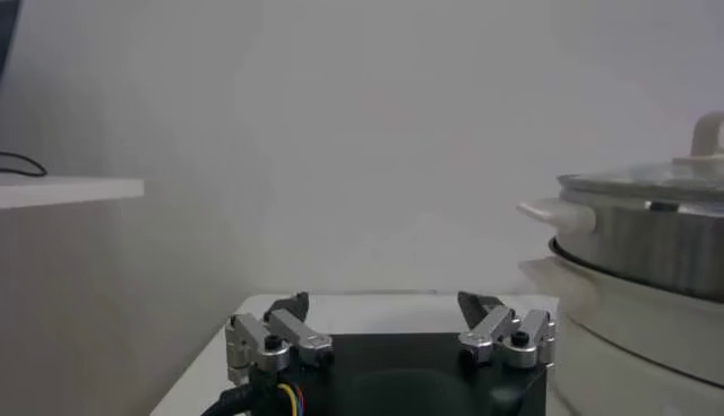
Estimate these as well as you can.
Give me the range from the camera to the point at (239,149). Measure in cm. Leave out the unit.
63.1

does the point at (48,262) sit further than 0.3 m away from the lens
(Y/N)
Y.

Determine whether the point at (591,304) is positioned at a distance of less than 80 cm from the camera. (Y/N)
Y.

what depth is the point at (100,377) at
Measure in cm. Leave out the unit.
68.8

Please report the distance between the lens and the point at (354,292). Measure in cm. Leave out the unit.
66.4

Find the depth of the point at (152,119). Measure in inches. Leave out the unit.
24.6

